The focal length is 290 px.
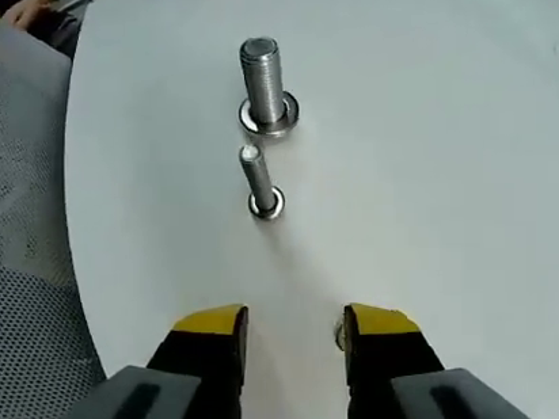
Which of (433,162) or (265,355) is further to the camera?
(433,162)

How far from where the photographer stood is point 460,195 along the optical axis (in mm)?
160

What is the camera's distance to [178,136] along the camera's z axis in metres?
0.189

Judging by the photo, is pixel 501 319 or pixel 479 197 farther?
pixel 479 197

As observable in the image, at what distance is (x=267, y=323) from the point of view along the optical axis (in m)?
0.144

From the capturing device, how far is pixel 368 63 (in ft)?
0.664

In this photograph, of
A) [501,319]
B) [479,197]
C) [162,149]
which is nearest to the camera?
[501,319]

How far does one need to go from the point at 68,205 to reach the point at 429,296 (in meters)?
0.253

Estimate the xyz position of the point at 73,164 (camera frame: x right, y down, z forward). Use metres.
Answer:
(-0.168, -0.032, 0.189)

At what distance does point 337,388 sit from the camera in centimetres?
12.9

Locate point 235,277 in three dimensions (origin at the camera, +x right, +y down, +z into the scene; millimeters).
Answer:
(-24, 38, 154)

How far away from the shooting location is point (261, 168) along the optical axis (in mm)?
115

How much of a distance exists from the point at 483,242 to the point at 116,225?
23.8 centimetres

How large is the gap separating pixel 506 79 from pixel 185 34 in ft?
1.063

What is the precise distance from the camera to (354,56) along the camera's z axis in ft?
0.676

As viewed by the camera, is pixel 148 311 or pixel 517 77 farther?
pixel 517 77

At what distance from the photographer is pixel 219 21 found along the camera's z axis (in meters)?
0.237

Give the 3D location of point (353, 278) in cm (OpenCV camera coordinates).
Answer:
(4.0, 3.8, 14.9)

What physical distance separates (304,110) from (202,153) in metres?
0.075

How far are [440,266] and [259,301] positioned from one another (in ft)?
0.343

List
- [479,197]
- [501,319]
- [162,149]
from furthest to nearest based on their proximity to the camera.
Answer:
[162,149], [479,197], [501,319]

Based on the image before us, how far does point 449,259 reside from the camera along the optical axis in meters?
0.147

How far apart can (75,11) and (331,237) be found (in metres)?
1.193
